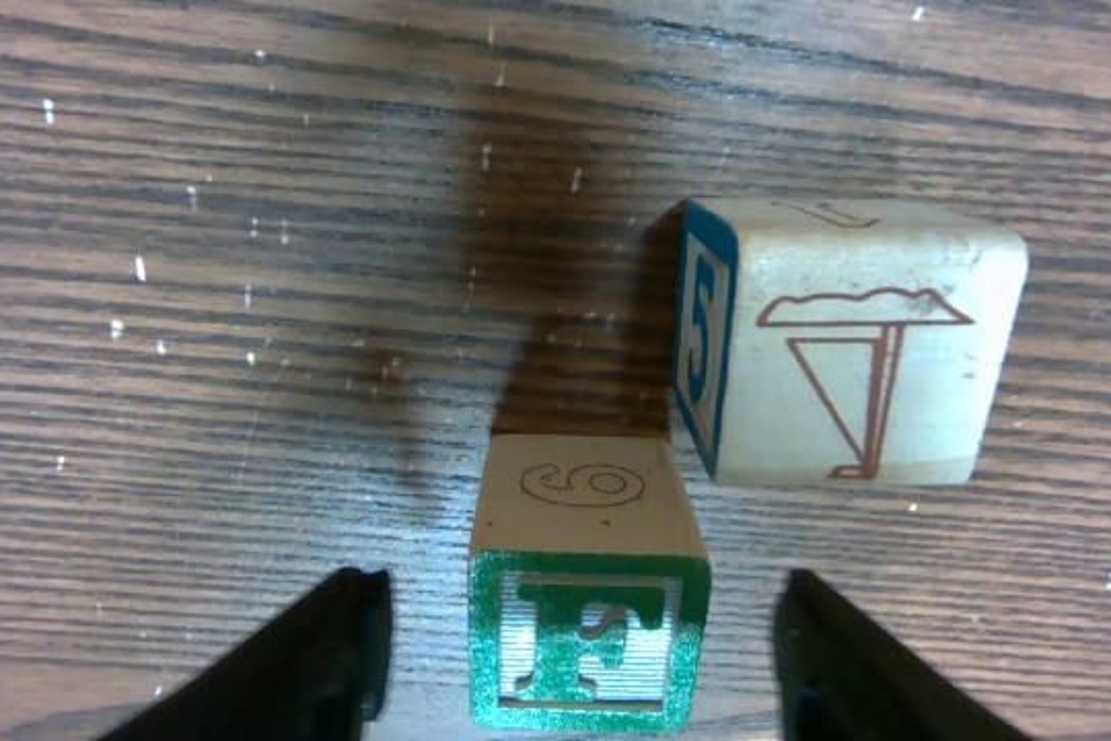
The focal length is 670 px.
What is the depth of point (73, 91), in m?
0.089
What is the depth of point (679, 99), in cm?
9.0
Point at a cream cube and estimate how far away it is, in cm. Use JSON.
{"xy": [852, 295], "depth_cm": 6.9}
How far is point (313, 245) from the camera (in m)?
0.097
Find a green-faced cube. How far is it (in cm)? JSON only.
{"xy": [587, 544], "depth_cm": 8.2}
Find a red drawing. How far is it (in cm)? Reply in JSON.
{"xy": [889, 309], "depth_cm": 7.0}
